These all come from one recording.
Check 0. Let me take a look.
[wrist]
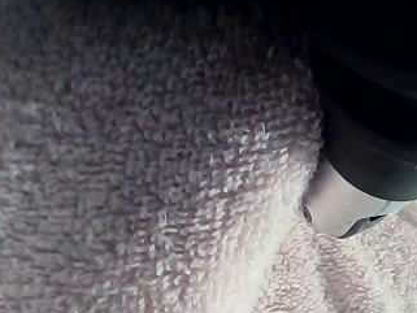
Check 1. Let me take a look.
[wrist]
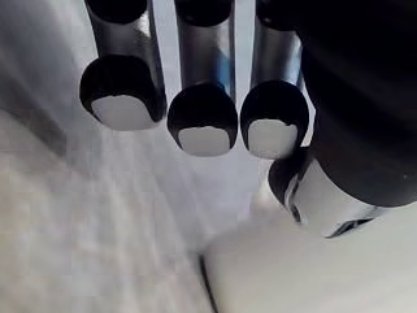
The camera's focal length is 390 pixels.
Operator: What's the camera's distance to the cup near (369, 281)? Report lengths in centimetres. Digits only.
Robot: 17.1
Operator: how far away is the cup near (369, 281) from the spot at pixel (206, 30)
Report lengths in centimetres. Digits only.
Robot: 13.1
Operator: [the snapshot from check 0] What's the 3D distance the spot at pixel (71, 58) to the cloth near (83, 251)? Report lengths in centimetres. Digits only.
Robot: 4.0
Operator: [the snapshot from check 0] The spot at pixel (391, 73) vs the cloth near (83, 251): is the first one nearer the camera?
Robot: Yes.
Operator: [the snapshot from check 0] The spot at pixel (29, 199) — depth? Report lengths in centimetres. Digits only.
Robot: 8.8
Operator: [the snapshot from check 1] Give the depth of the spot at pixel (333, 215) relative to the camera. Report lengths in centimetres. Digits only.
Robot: 10.3
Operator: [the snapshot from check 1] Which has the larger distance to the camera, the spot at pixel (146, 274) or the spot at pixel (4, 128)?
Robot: spot at pixel (146, 274)
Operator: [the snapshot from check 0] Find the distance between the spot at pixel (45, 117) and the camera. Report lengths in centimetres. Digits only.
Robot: 8.7
